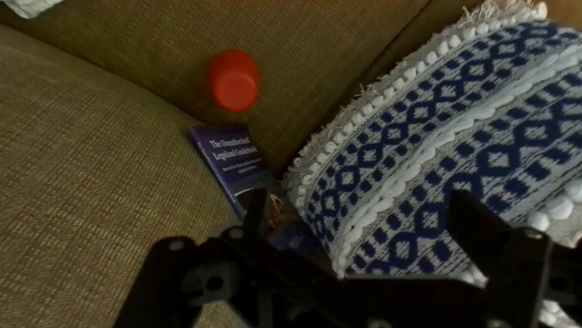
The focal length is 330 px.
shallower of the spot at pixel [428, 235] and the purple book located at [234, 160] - the spot at pixel [428, 235]
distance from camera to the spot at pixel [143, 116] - 0.404 metres
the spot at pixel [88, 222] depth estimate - 0.289 metres
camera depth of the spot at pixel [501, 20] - 0.458 metres
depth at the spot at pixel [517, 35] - 0.425 metres
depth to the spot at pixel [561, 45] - 0.374 metres
